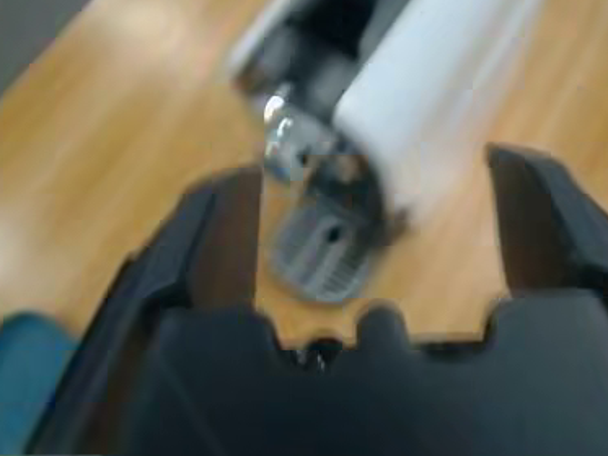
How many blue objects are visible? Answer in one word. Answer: One
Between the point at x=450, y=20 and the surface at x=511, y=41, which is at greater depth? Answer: surface at x=511, y=41
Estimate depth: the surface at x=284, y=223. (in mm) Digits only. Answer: 391
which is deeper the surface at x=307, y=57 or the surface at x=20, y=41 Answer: surface at x=20, y=41
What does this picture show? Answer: A blurry view past a dark gripper shows a white object with black and metallic parts on a wooden surface, with something blue at the lower left.
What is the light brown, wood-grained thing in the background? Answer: A wooden surface
